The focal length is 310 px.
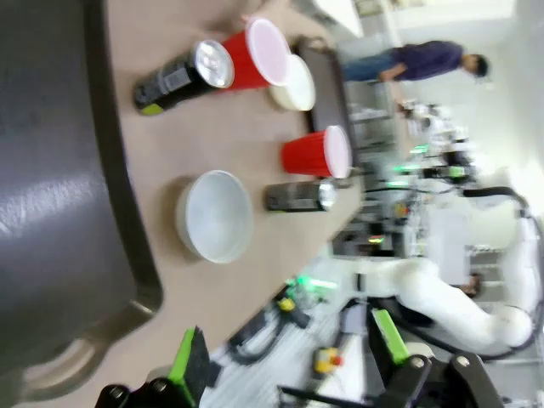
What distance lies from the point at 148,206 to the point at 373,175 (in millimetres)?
2726

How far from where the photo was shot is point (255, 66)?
34.5cm

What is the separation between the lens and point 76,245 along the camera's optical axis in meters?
0.252

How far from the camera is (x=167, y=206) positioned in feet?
1.168

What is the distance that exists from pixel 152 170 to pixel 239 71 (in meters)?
0.163

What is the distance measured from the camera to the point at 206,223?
16.01 inches

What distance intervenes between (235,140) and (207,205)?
0.120 meters

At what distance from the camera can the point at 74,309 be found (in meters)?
0.244

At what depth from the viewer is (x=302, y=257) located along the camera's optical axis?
0.640 meters

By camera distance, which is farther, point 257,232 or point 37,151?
point 257,232

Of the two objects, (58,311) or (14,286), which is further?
(58,311)

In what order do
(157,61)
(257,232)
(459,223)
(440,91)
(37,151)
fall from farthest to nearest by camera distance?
1. (440,91)
2. (459,223)
3. (257,232)
4. (157,61)
5. (37,151)

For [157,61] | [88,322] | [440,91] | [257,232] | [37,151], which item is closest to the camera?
[37,151]

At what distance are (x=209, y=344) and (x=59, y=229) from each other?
0.263 m

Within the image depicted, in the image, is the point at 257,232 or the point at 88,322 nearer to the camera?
the point at 88,322

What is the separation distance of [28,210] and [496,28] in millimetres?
4403

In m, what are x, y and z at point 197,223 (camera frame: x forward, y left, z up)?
(0.392, 0.096, -0.019)

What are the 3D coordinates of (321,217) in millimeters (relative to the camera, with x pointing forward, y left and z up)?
(728, -119, -20)

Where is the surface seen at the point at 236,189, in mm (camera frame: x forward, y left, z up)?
(418, 48, 26)

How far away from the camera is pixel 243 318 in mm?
469

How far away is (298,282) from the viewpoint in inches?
36.08

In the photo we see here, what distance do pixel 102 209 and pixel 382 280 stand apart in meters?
0.801

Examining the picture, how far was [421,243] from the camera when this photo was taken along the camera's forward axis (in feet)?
9.606
